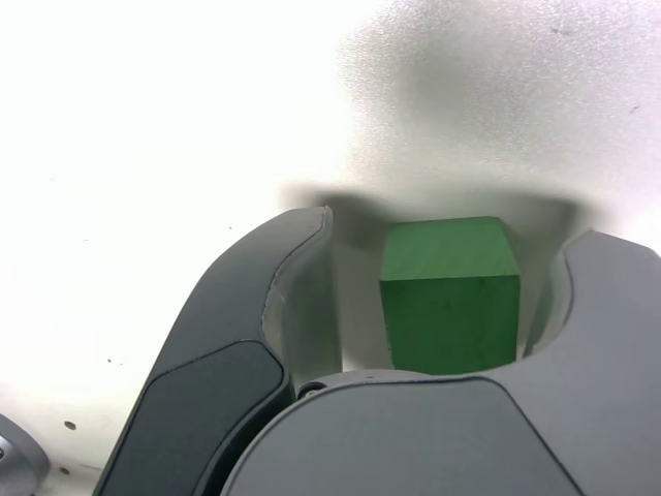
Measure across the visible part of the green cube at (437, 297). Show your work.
Real size ≈ 3.9 cm
Edges: (382, 301), (520, 292)
Apparent size = √((520 − 382)² + (301 − 292)²) = 138 px
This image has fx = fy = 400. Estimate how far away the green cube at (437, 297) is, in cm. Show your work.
Depth = focal length × real size ÷ apparent size = 400 × 3.9 ÷ 138 = 11.3 cm
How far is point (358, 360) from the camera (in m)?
0.190
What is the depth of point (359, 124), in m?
0.137
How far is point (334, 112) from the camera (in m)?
0.137
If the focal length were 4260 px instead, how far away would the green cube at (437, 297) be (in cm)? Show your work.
Depth = focal length × real size ÷ apparent size = 4260 × 3.9 ÷ 138 = 120.4 cm
